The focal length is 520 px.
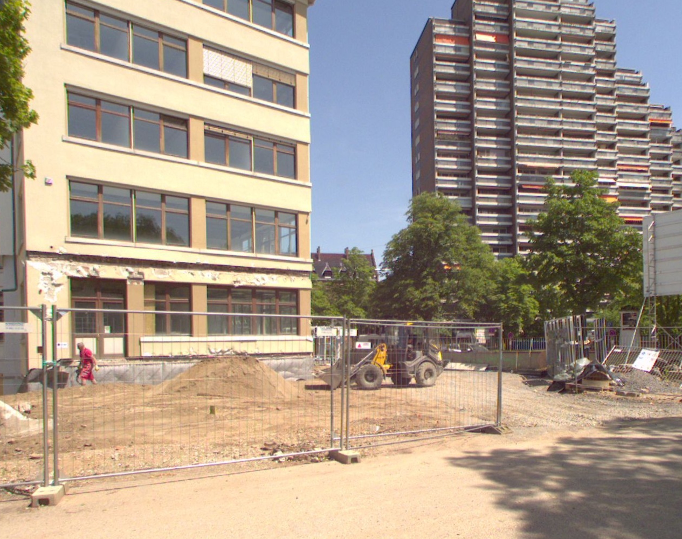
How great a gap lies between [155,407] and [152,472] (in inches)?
299

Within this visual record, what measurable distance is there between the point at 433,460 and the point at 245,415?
18.6 ft

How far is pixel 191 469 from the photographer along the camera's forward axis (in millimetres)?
6566

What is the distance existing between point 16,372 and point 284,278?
45.8 feet

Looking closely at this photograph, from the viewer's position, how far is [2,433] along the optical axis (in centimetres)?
945

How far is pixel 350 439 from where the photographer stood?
8.62 meters

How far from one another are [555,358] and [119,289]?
75.4 feet

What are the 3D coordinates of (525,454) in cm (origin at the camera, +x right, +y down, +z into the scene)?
(264, 259, 698)

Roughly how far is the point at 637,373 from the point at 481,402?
6.25 meters

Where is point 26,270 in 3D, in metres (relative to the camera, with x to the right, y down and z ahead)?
(-12.57, 0.17, 22.39)

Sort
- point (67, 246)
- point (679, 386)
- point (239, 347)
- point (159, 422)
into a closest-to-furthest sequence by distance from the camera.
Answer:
point (159, 422) < point (679, 386) < point (67, 246) < point (239, 347)

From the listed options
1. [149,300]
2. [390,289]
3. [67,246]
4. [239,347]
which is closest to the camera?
[67,246]

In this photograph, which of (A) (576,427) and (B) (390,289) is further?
(B) (390,289)

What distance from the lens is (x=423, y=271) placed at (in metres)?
39.9

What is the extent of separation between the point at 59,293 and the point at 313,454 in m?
19.3

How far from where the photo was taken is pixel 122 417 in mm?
11603

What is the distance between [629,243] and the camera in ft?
86.3

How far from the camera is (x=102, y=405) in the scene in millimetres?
13722

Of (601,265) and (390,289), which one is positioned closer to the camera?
(601,265)

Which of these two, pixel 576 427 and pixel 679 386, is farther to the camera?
pixel 679 386

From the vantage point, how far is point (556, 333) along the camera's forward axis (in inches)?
766

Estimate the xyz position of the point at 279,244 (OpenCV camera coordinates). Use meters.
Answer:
(-3.56, -1.33, 32.52)

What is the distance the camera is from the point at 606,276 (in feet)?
89.8
